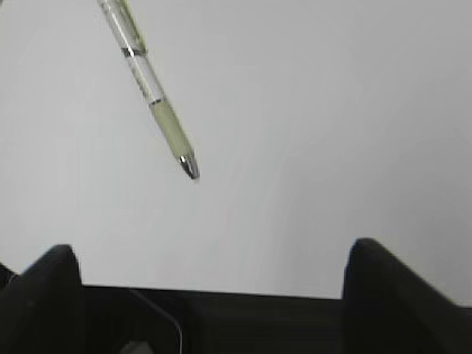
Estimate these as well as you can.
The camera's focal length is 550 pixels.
fingers to the beige-gripped pen at pixel x=145, y=75 forward along the approach axis - 9 inches.
the beige-gripped pen at pixel x=145, y=75 left or right of hand - Left.
